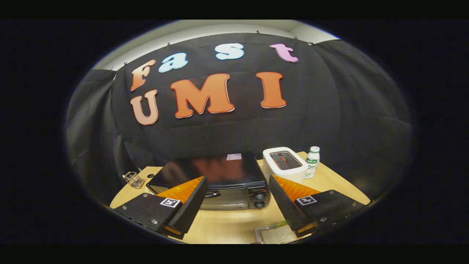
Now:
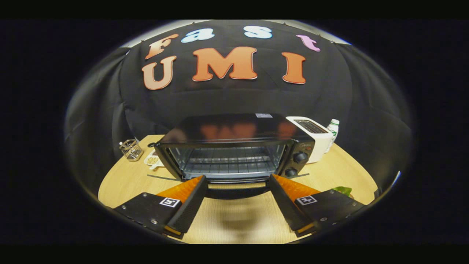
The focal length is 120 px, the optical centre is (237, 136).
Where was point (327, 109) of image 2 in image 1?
[315, 128]
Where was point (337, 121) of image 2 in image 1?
[316, 149]
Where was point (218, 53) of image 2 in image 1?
[194, 85]
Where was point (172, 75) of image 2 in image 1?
[157, 111]
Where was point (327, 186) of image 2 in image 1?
hidden
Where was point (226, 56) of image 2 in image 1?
[201, 88]
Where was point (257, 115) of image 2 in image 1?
[228, 157]
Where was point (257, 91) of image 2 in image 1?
[237, 122]
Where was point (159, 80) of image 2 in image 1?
[148, 115]
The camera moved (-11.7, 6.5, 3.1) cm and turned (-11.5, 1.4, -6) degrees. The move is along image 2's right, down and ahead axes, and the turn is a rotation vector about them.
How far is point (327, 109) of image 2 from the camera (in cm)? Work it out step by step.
Match in image 1: (315, 128)
Lens distortion: too large to triangulate
Depth ≈ 69.7 cm
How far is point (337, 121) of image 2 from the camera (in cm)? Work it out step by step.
Match in image 1: (316, 149)
Lens distortion: too large to triangulate
Depth ≈ 36.7 cm
